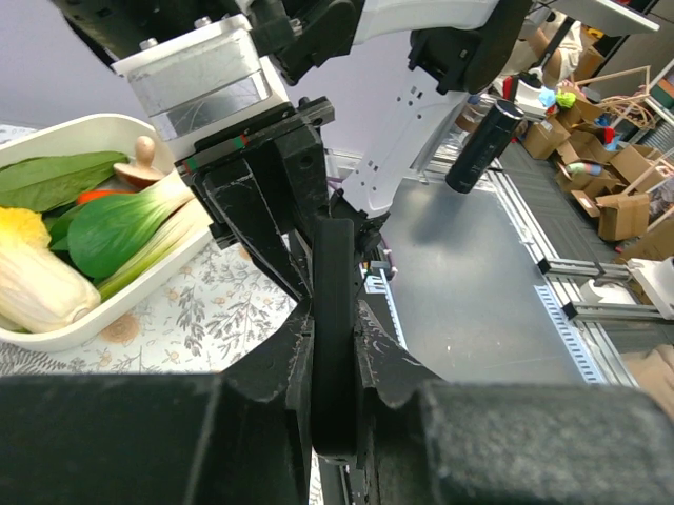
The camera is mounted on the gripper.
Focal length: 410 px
What's the length of the vector from pixel (304, 85) to pixel (649, 325)? (in centimeters) 88.0
For my depth test, please say which of pixel (608, 158) and pixel (337, 438) is the farther object. pixel (608, 158)
Pixel (649, 325) is less than 150 centimetres from camera, true? Yes
what is distance of pixel (213, 330) to the camera
(in centimeters) 54.8
Along the viewing direction, how far away is pixel (304, 85)? (in centimeters) 77.6
